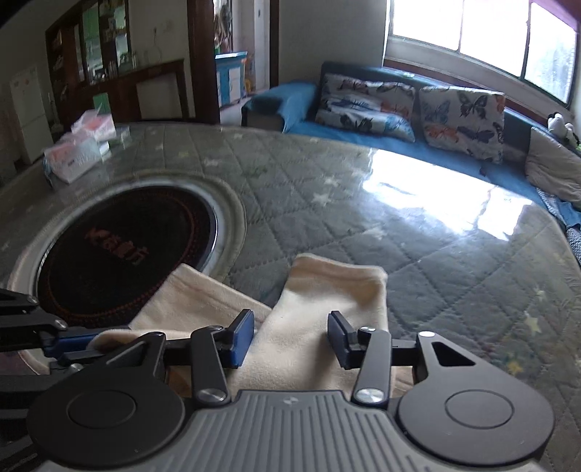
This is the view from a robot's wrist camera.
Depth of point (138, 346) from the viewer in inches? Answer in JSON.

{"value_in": 3.0}

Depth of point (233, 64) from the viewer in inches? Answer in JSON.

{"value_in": 102.6}

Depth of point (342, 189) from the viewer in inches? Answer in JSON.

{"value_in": 12.3}

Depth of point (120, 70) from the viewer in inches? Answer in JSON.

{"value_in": 68.5}

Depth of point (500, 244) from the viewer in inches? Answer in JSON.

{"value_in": 9.8}

